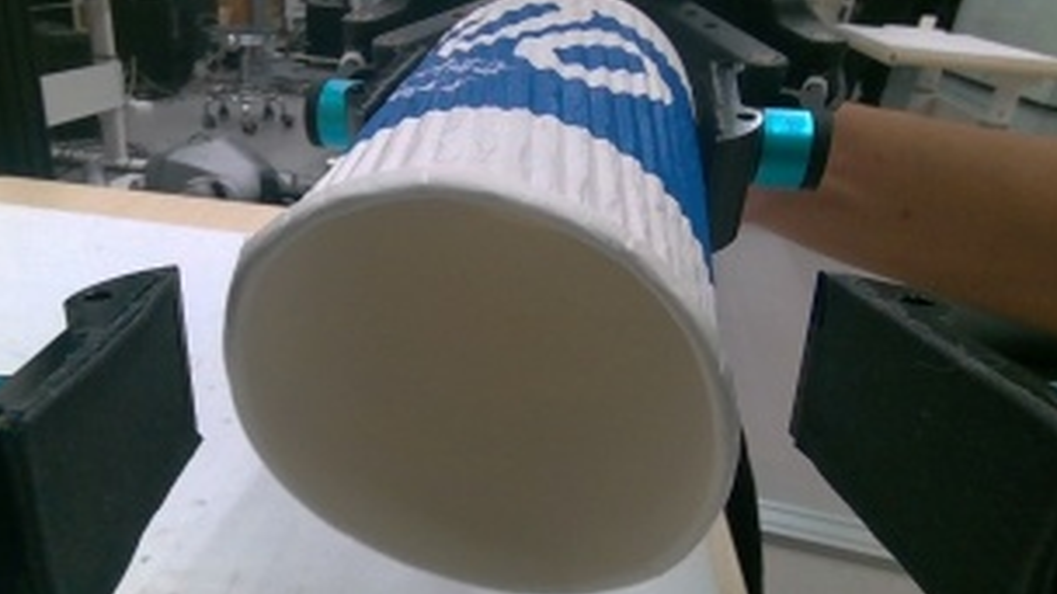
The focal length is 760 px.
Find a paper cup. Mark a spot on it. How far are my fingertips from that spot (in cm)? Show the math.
Where the fingertips would meet: at (488, 351), depth ≈ 11.4 cm
Paper cup: at (471, 359), depth ≈ 9.2 cm
Ahead = object depth - fingertip depth = 9.2 - 11.4 = -2.2 cm
Right of the fingertips ≈ -0.4 cm
Down from the fingertips ≈ 0.0 cm
Distance = √(ahead² + right² + down²) = √((-2.2)² + (-0.4)² + 0.0²) = 2.2 cm
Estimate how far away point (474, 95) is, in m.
0.103
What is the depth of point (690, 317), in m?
0.082
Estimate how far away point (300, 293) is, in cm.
9.3
